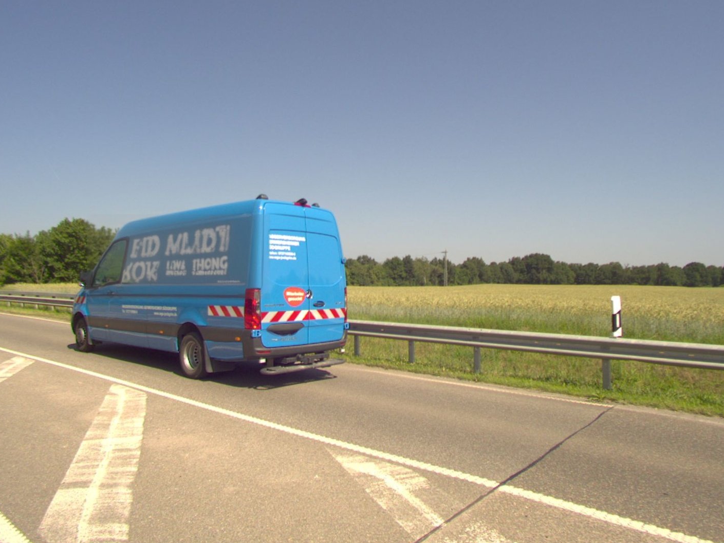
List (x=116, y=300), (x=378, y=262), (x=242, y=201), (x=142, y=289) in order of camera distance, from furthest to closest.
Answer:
(x=116, y=300) > (x=142, y=289) > (x=378, y=262) > (x=242, y=201)

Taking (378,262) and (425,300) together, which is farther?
(425,300)

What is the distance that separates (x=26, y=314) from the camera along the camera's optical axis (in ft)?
31.4

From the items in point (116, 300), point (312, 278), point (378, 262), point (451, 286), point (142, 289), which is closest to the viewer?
point (312, 278)

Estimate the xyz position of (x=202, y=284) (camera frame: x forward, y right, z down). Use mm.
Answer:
(7350, -2311, 185)

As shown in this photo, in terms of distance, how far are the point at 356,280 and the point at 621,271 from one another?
3674mm

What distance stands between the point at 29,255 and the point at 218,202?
71631mm

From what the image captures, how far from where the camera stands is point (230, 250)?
7.00 m

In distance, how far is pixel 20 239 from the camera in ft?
212

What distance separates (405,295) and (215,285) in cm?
344

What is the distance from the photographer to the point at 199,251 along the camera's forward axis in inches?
295

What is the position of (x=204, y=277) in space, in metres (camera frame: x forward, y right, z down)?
(7.30, -2.26, 0.08)

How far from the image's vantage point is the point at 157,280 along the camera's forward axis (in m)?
8.13

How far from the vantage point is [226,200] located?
721cm

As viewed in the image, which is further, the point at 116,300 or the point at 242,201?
the point at 116,300

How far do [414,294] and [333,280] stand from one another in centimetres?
281

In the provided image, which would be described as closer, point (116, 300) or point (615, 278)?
point (615, 278)

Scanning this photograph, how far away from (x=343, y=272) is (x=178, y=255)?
278 cm

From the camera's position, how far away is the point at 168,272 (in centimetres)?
804

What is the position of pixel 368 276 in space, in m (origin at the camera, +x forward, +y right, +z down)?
(7.34, 0.09, 0.07)

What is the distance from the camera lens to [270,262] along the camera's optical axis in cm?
645

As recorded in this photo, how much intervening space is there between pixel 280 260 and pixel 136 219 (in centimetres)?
403

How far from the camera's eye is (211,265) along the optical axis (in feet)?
23.7
